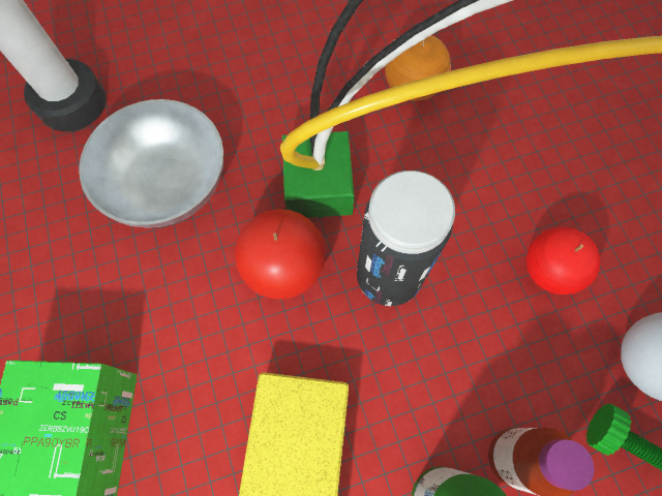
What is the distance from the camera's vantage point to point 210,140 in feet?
1.628

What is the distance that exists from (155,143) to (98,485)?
317mm

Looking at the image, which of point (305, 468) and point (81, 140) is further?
point (81, 140)

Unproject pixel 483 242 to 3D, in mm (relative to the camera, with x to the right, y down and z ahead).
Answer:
(147, -5, 486)

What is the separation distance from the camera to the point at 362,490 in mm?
411

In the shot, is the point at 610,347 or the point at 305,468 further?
the point at 610,347

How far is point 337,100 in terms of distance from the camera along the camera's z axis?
38.7 centimetres

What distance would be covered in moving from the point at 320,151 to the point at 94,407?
0.269m

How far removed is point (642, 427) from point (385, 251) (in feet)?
0.936

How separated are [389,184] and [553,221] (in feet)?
0.781

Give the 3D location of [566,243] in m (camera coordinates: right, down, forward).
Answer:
(0.200, -0.004, 0.427)

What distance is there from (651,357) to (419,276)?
0.629ft

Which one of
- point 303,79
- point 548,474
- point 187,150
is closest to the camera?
point 548,474

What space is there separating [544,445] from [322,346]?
194 mm

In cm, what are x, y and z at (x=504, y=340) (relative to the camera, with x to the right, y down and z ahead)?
(15.6, 8.3, 45.3)

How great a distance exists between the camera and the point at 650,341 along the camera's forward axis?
394 millimetres

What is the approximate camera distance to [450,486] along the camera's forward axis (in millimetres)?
319

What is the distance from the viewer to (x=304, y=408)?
39.8cm

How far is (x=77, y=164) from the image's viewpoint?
0.518 meters

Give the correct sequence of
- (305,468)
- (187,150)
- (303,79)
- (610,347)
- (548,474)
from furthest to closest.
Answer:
(303,79) → (187,150) → (610,347) → (305,468) → (548,474)

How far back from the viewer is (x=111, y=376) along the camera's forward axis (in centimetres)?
39.2

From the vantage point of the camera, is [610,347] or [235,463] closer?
[235,463]

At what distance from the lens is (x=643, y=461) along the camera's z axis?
417 mm
